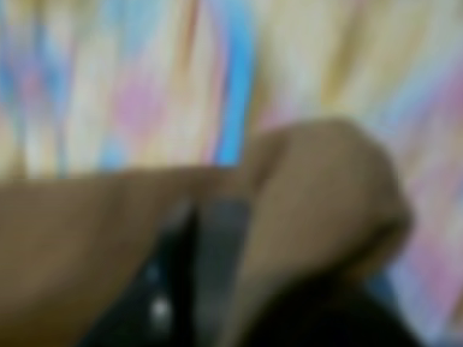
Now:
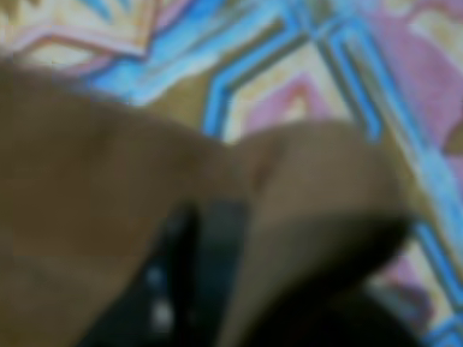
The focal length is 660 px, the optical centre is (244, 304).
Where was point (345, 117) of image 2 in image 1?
hidden
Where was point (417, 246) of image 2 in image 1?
out of view
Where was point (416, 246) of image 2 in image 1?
out of view
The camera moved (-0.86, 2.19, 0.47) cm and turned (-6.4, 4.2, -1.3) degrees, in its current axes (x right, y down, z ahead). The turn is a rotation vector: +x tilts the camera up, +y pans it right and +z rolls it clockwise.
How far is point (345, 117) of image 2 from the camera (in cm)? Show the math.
Same point in image 1: hidden, so can't triangulate
Depth by eye ≈ 13.4 cm
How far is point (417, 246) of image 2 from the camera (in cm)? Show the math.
Same point in image 1: out of view, so can't triangulate
Depth by eye ≈ 14.0 cm
